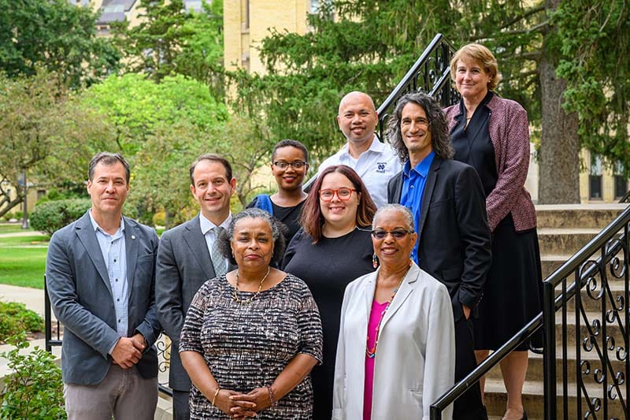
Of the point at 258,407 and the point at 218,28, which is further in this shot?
the point at 218,28

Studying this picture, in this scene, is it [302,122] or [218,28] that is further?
[218,28]

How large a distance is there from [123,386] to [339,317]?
132cm

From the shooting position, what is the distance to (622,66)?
12.2m

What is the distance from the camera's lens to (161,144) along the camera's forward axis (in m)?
24.3

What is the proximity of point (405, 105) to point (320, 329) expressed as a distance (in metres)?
1.30

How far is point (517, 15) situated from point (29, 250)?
20.4m

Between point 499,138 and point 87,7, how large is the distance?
126 feet

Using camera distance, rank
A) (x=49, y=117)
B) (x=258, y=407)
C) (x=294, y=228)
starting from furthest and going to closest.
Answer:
(x=49, y=117) > (x=294, y=228) > (x=258, y=407)

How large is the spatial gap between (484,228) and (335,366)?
101cm

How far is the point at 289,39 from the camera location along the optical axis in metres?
15.6

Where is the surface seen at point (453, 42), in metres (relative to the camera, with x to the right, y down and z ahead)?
(2.31, -2.79, 13.05)

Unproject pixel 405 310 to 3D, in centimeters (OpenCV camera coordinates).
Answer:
(42, 46, 359)

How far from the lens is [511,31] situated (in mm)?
13703

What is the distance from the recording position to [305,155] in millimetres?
4574

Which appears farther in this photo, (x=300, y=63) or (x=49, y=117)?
(x=49, y=117)

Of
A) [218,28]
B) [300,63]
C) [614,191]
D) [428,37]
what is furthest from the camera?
[218,28]

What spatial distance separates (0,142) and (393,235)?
17.0 metres

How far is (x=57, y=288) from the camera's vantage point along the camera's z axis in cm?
433

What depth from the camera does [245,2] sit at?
39406 millimetres

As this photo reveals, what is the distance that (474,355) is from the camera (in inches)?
156

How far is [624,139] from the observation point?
46.4 ft

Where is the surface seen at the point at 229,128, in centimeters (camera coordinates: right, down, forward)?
(-263, -250, 2422)
